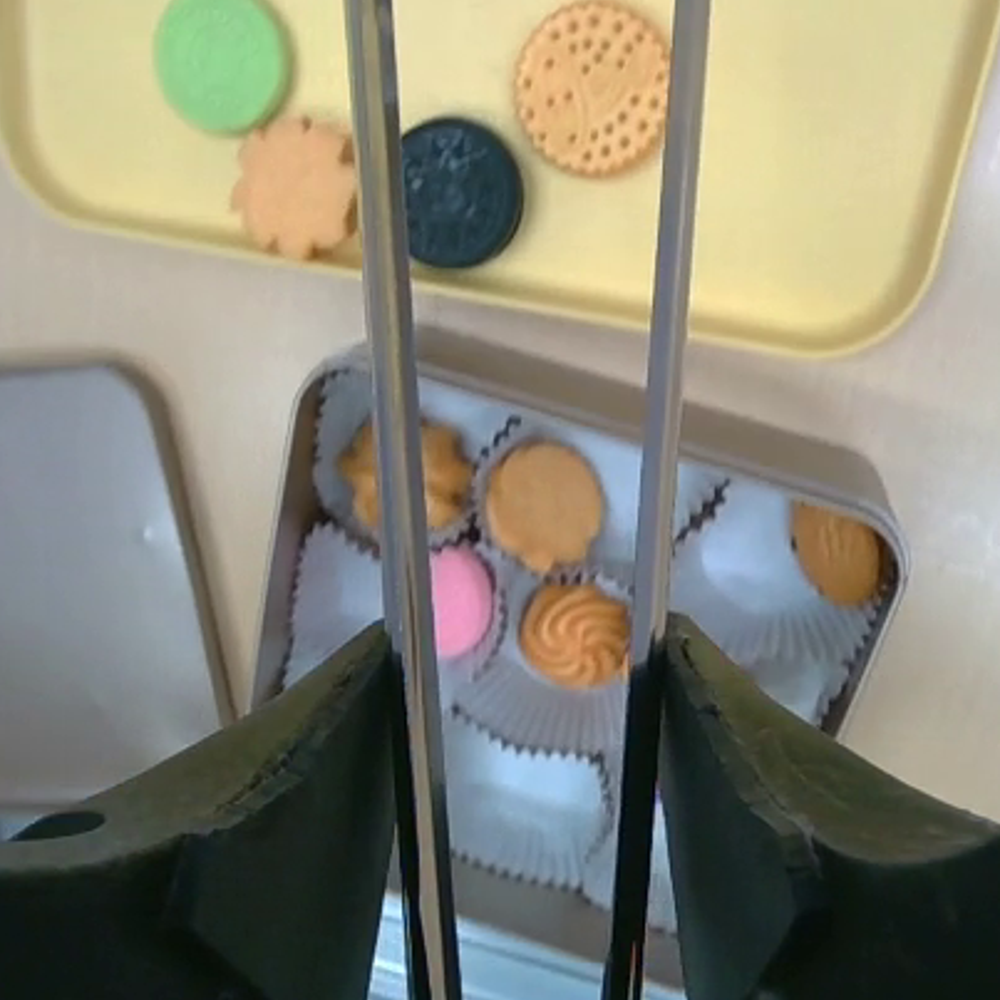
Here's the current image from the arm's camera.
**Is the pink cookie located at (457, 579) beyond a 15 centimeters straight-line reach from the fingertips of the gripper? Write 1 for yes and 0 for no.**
1

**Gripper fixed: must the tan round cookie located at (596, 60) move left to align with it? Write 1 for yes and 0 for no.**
1

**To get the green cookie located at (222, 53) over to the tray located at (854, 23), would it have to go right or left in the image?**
right

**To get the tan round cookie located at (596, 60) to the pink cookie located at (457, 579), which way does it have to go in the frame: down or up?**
down

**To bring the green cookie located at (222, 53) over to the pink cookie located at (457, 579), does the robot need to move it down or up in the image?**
down

